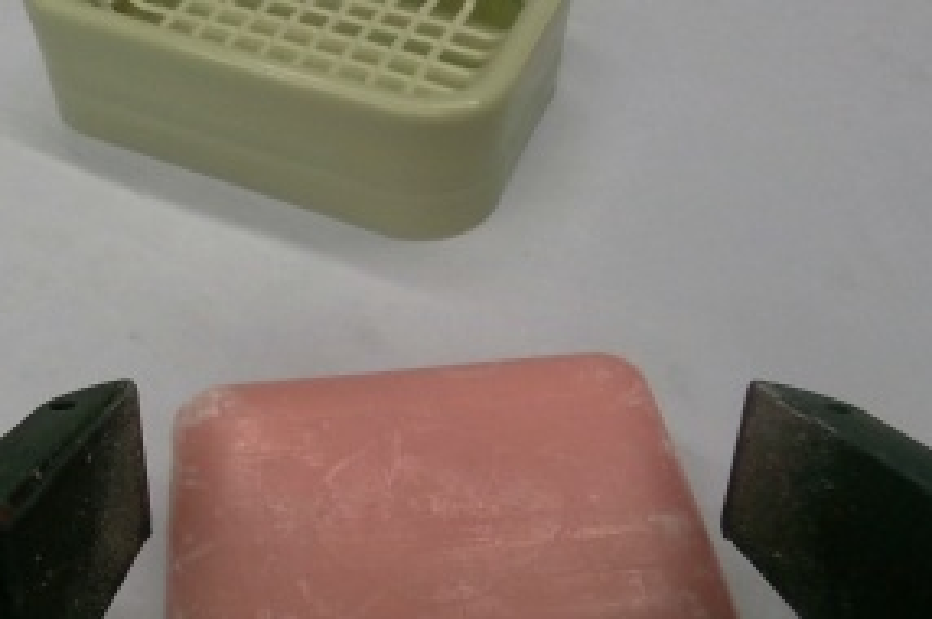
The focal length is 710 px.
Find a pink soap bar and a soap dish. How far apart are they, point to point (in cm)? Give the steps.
Pink soap bar: pixel (448, 578), depth ≈ 9.4 cm
Soap dish: pixel (350, 105), depth ≈ 14.3 cm
Offset across the image ≈ 8.4 cm
Depth offset = 14.3 - 9.4 = 4.9 cm
Distance = sqrt(offset across the image^2 + depth offset^2) = sqrt(8.4^2 + 4.9^2) = 9.7 cm
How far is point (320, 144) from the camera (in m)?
0.153
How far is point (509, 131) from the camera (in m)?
0.158
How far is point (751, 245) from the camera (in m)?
0.166
